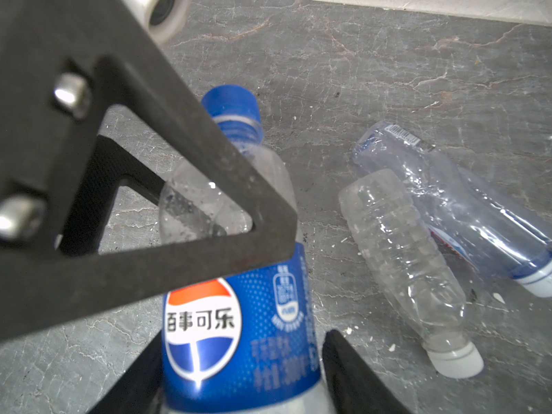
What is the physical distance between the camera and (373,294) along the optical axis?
23.6 centimetres

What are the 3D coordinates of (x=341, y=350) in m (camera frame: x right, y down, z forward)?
(0.021, 0.044, 0.079)

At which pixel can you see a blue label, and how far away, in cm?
[237,323], 6.6 cm

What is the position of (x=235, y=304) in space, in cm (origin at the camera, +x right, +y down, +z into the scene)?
(-1.2, 2.7, 6.8)

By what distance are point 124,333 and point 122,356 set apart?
0.022m

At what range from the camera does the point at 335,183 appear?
0.282m

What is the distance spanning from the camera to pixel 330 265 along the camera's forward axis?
0.249 m

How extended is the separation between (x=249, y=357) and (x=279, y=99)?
32.8 cm

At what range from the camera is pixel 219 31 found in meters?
0.408

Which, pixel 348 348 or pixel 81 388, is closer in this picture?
pixel 348 348

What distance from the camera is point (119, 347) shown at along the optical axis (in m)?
0.235

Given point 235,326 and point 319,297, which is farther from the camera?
point 319,297

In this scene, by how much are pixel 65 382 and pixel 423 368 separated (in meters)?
0.358

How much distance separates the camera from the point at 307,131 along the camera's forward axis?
312 millimetres

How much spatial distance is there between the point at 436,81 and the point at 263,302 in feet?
1.206

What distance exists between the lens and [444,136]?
29.1 cm

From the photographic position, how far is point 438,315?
18.7 cm

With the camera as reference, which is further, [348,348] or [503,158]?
[503,158]
